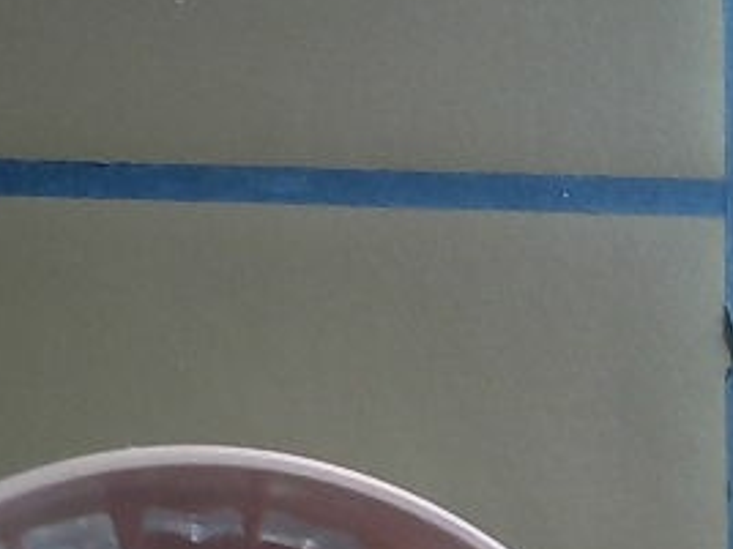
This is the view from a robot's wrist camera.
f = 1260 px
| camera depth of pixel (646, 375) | 14 in |
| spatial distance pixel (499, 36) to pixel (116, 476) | 7 in |
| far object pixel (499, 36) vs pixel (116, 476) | pixel (499, 36) |
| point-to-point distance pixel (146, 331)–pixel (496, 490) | 4 in |
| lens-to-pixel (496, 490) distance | 14 in |
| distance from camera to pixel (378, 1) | 14 in |
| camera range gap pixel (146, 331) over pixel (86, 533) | 2 in |
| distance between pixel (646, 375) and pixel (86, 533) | 6 in |
